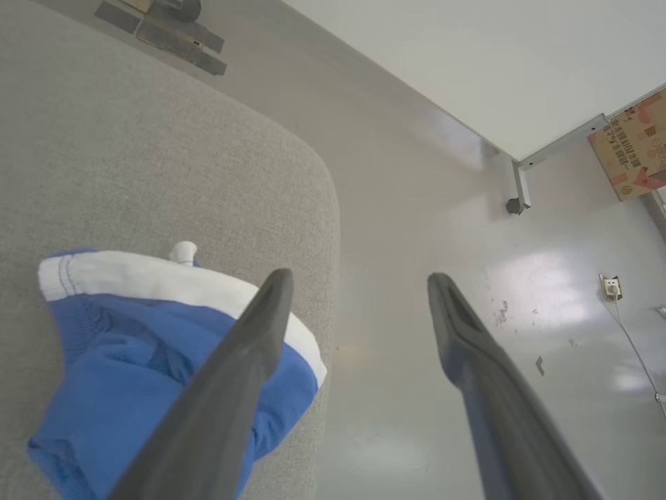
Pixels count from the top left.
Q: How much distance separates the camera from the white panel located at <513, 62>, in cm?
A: 89.1 centimetres
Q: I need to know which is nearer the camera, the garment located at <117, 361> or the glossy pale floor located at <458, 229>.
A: the garment
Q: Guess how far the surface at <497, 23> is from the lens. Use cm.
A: 80.5 centimetres
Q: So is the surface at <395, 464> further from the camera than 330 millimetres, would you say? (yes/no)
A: yes
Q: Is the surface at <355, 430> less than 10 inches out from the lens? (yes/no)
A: no
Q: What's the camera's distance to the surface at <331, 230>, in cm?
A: 35.0 centimetres
